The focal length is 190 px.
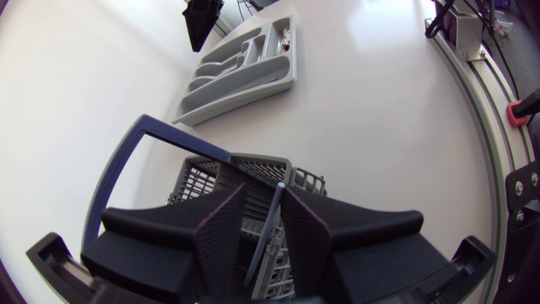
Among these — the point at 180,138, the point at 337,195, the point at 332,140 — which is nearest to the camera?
the point at 180,138

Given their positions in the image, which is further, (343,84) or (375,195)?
(343,84)

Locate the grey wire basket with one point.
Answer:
(202, 172)

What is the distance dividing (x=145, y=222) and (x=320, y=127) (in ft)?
0.873

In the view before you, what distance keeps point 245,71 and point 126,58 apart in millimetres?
596

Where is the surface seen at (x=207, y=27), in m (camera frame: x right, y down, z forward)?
(-0.076, -0.154, 0.229)

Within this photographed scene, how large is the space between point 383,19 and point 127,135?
0.468m

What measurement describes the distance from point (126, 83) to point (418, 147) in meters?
0.882

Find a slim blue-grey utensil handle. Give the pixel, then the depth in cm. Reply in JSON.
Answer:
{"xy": [263, 232], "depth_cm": 11.2}

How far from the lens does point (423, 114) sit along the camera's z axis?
18.2cm

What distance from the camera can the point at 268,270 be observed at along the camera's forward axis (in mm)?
104

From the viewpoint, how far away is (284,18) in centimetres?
45.2

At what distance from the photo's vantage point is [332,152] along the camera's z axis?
244 millimetres

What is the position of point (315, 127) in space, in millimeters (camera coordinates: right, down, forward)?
(81, -16, 280)

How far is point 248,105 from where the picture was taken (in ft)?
1.328

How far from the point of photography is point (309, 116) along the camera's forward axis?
0.296 meters

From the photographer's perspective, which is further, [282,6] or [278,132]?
[282,6]

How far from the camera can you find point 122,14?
1.849 ft

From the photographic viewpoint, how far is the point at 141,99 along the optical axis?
66.1 cm
